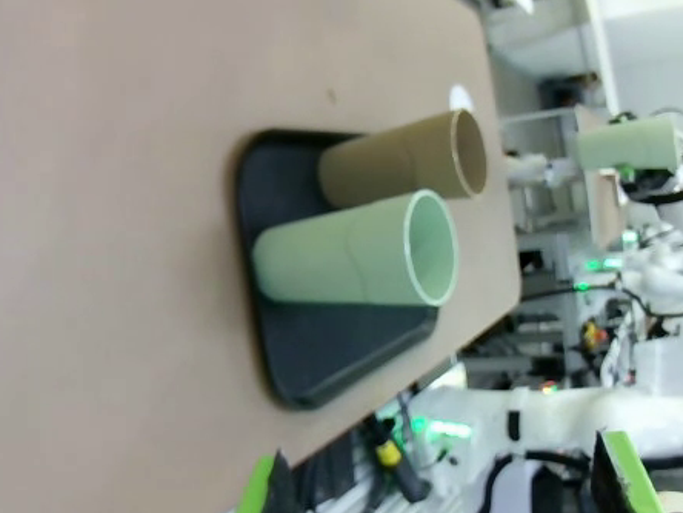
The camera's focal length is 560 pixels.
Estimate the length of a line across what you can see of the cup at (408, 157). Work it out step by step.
Physical span ≈ 16.6 cm
Edge pixels: (319, 165), (483, 151)
Span in pixels = √((483 - 319)² + (165 - 151)²) = 165 px
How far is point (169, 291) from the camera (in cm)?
39.6
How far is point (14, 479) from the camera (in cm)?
26.6
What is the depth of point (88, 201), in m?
0.340
